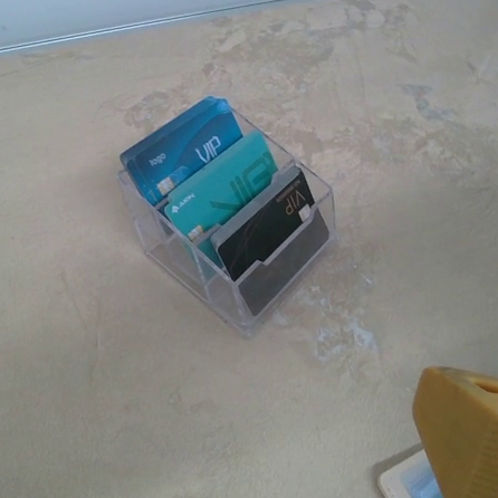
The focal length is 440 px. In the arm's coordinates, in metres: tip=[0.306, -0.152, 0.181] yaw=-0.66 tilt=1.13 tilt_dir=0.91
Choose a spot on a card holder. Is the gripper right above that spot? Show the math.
Card holder: at (243, 302)
Going straight down, the gripper lands at: (187, 497)
Offset right in the image ~ 0.031 m
Offset up in the image ~ 0.099 m
Image right, in the arm's axes = (cos(yaw), sin(yaw)) = (cos(-0.66), sin(-0.66)) = (0.790, -0.613)
Image up, in the arm's axes = (-sin(yaw), cos(yaw)) = (0.613, 0.790)
Move = offset right * image right + offset up * image up = 0.031 * (0.790, -0.613) + 0.099 * (0.613, 0.790) = (0.085, 0.059) m
New position = tip + move = (0.306, -0.152) + (0.085, 0.059) = (0.391, -0.093) m
Length of the move = sqrt(0.085**2 + 0.059**2) = 0.103 m
Lined up (within 0.02 m)? 0.103 >= 0.02, so no
